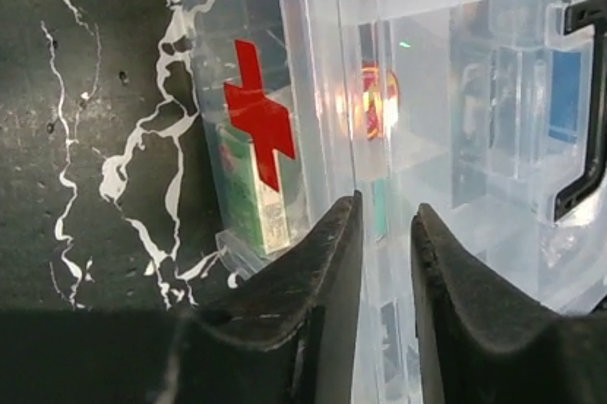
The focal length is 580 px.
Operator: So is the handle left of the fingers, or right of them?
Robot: right
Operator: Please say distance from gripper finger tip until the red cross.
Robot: about 8.3 cm
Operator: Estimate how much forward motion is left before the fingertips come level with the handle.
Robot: about 8.6 cm
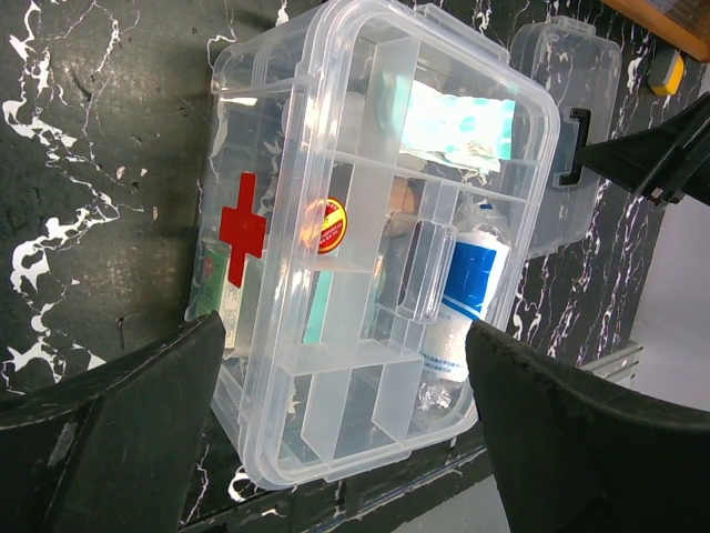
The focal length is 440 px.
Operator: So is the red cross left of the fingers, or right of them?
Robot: left
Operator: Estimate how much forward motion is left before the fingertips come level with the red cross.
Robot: about 7.3 cm
